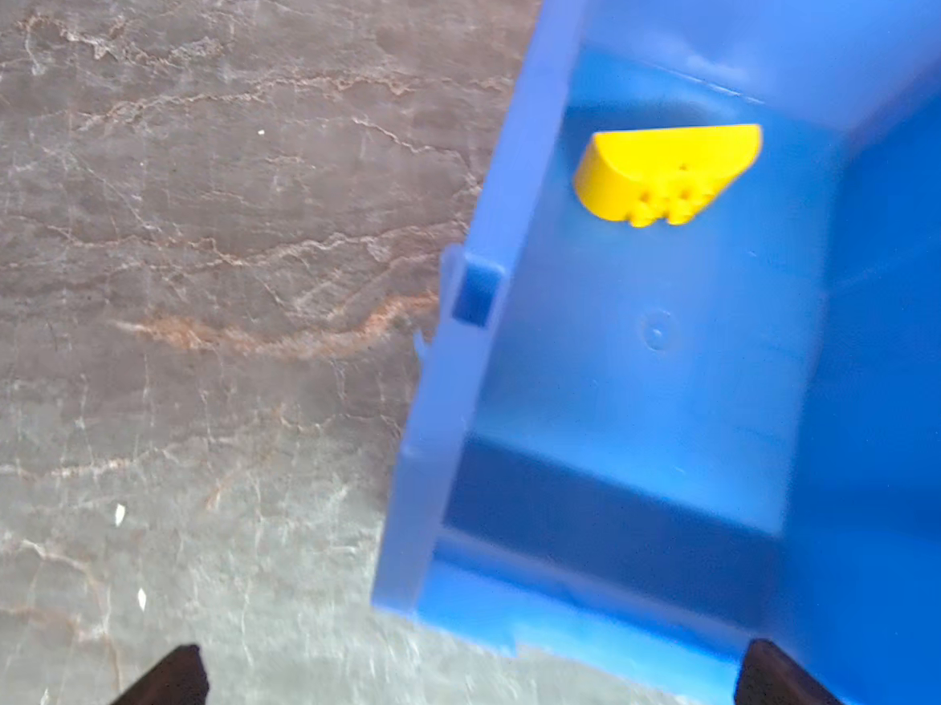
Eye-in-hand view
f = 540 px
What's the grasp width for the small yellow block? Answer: 1.5 inches
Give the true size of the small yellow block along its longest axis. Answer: 2.4 inches
